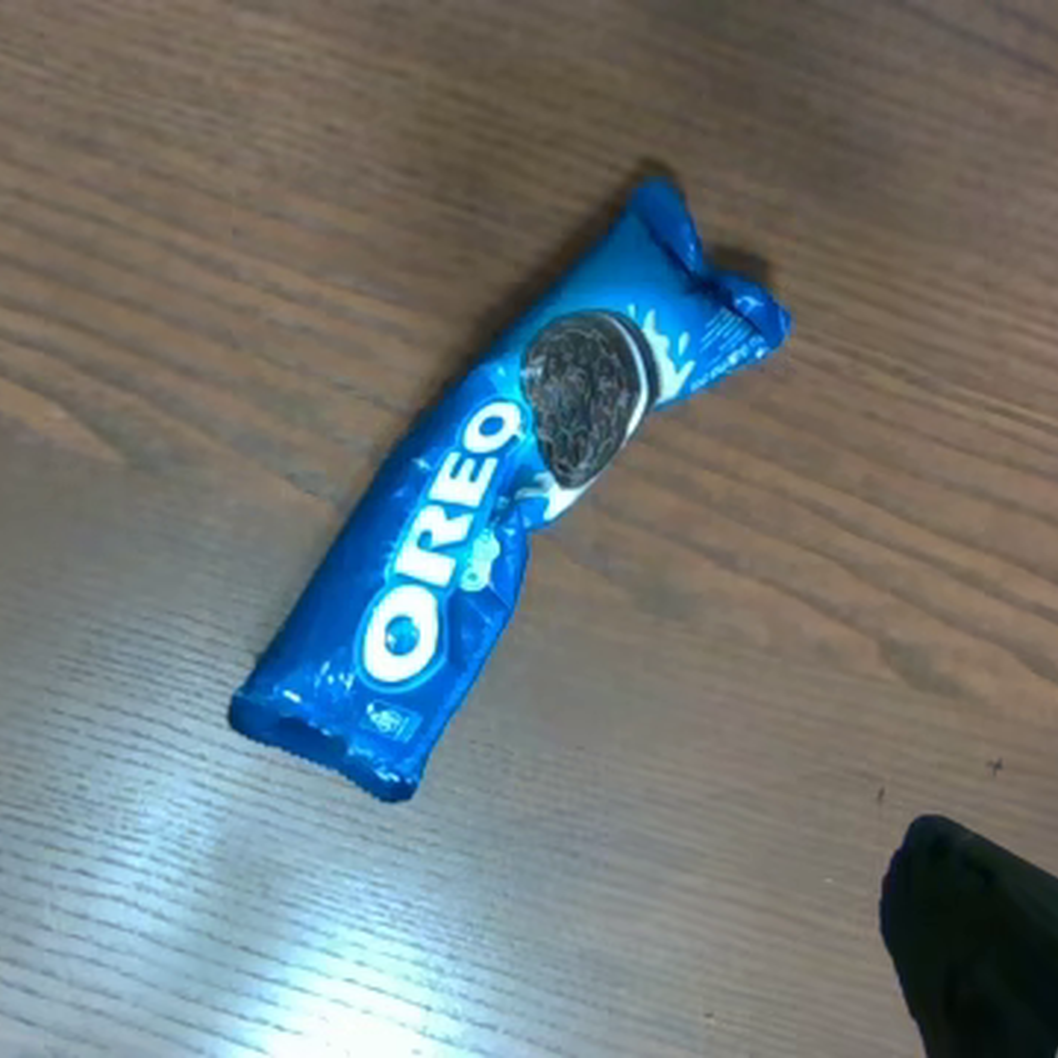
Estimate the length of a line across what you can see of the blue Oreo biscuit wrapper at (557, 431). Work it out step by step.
Real size ≈ 18.6 cm
Edges: (297, 751), (704, 252)
Apparent size = √((704 - 297)² + (751 - 252)²) = 644 px
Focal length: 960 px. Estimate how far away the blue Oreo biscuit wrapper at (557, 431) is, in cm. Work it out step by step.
Distance = focal length · real size / apparent size = 960 · 18.6 / 644 = 27.7 cm
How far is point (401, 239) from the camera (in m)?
0.29
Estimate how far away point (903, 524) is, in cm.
29.8
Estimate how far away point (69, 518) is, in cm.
29.3
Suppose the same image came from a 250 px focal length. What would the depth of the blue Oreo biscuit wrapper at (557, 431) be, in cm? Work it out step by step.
Distance = focal length · real size / apparent size = 250 · 18.6 / 644 = 7.2 cm
